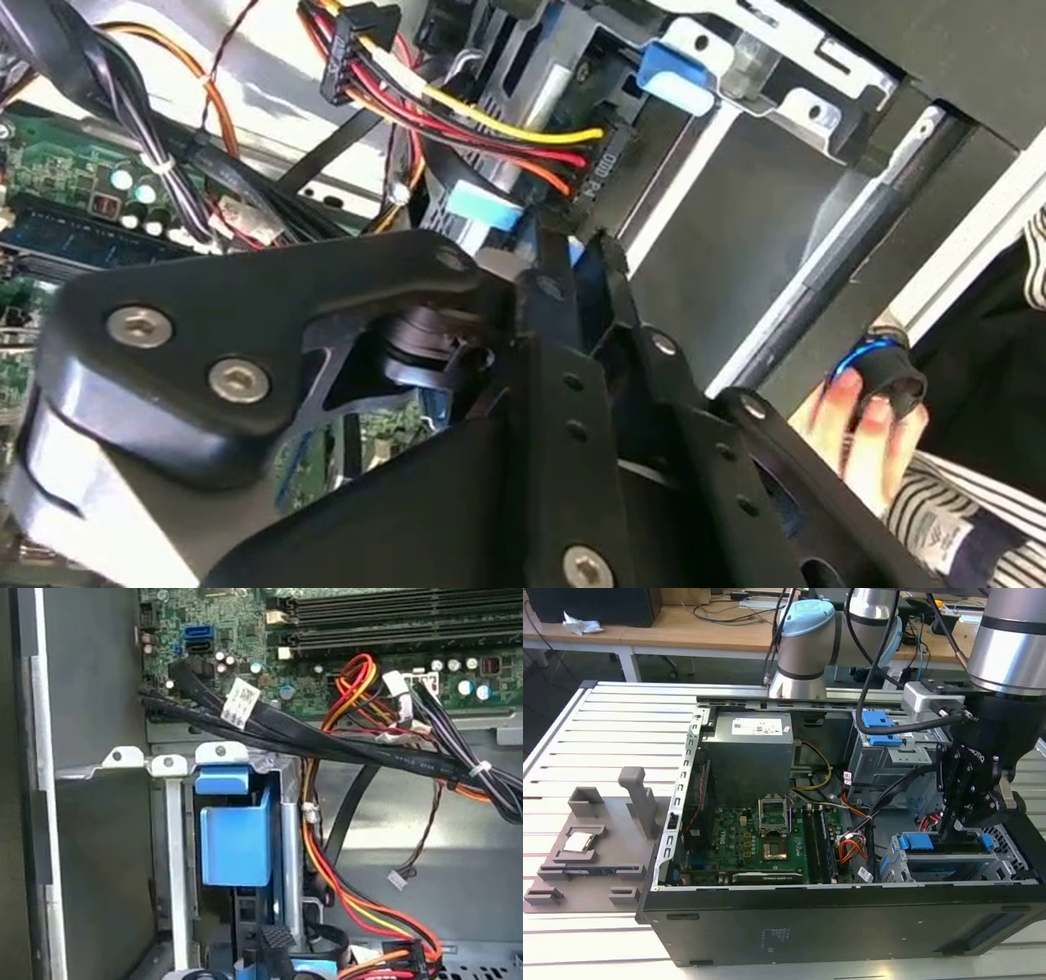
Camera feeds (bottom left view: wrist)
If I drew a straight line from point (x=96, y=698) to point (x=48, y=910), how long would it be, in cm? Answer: approx 11.5 centimetres
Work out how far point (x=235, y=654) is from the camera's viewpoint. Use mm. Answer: The camera is 291 millimetres from point (x=235, y=654).
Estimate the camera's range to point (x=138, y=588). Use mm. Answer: Roughly 294 millimetres from the viewpoint.
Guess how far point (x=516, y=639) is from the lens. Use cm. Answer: About 26.2 centimetres from the camera.
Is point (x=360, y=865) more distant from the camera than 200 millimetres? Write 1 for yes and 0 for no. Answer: 1
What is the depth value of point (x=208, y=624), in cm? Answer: Roughly 29.2 centimetres.
